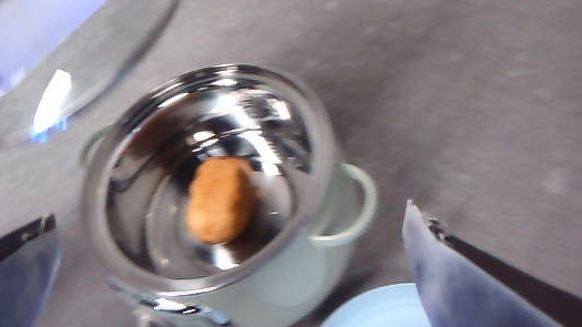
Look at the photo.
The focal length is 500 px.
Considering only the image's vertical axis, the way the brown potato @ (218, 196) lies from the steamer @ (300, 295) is up.
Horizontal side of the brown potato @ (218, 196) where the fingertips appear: right
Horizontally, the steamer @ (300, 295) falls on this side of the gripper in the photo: right
